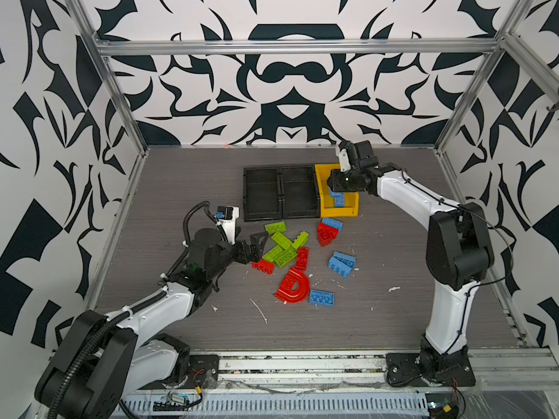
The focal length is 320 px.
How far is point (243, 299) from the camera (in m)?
0.872
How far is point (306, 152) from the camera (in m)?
1.288
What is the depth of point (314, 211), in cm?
100.7
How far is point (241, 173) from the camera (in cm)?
105.5
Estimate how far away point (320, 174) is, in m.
1.053
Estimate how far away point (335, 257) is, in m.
0.920
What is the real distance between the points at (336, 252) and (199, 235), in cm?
43.8
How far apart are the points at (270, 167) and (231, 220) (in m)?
0.382
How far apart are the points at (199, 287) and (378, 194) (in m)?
0.436
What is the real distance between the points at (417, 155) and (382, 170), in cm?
64.0
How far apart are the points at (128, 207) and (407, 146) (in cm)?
108.6
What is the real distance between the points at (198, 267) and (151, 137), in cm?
76.5
